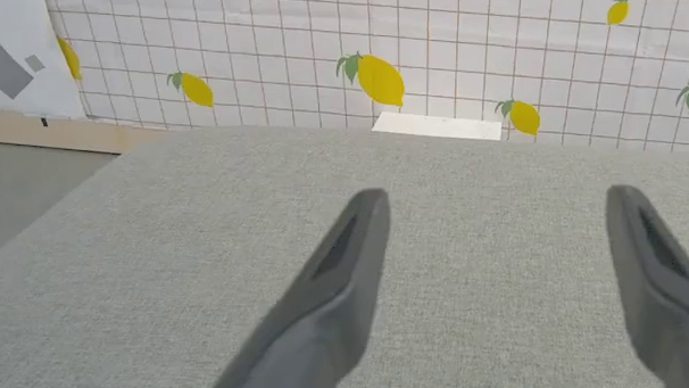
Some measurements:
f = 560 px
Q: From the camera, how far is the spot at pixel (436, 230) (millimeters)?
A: 335 millimeters
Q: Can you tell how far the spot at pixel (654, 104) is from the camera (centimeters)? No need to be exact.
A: 80 centimeters
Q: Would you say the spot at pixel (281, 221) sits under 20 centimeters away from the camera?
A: No
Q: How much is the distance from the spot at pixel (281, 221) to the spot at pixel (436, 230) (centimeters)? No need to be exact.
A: 10 centimeters
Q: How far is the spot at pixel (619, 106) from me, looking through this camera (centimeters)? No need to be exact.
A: 83 centimeters
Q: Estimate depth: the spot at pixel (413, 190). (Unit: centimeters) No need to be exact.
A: 38 centimeters
